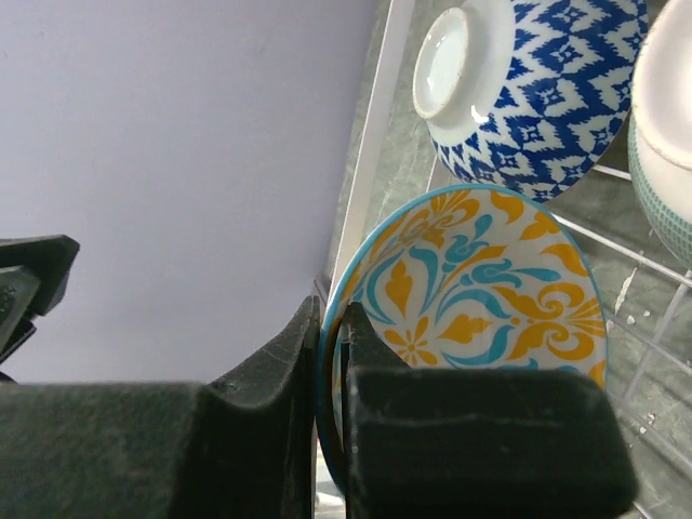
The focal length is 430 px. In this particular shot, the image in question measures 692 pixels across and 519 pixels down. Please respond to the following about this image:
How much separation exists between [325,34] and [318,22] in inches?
0.73

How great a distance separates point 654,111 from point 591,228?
0.146 meters

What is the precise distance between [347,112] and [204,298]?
384 mm

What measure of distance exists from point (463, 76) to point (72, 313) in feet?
2.314

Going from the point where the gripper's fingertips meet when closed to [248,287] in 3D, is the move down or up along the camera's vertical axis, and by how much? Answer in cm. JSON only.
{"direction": "down", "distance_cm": 3.5}

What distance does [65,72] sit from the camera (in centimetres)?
54.5

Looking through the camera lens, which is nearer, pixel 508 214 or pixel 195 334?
pixel 508 214

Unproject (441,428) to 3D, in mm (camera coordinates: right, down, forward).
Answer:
(6, 13, 31)

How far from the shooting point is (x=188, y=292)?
70.1 centimetres

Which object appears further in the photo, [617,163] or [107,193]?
[107,193]

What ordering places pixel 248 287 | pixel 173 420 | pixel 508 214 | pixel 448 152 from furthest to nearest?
pixel 248 287, pixel 448 152, pixel 508 214, pixel 173 420

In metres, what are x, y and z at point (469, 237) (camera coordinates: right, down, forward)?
(0.045, -0.007, 0.165)

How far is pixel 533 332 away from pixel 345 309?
0.092 meters

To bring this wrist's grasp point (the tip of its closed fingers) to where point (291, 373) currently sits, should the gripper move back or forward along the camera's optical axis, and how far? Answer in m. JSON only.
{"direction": "back", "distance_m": 0.069}

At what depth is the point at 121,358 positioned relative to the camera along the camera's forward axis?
2.330 feet

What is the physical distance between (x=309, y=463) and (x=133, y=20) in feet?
2.118

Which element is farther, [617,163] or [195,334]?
[195,334]

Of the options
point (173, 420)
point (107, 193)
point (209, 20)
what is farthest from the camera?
point (107, 193)

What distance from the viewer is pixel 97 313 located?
670mm

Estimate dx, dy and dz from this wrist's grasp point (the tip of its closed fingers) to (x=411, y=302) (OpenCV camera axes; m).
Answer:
(0.026, 0.002, 0.024)

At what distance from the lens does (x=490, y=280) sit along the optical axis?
17.5 cm

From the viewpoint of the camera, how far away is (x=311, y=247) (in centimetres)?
73.0

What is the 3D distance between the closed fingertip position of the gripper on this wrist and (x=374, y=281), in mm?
19

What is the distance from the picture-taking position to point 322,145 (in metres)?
0.672

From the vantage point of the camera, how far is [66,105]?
1.831 ft

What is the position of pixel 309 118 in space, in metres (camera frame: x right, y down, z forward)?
(-0.068, -0.212, 0.651)

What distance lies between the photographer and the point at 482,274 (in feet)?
0.572
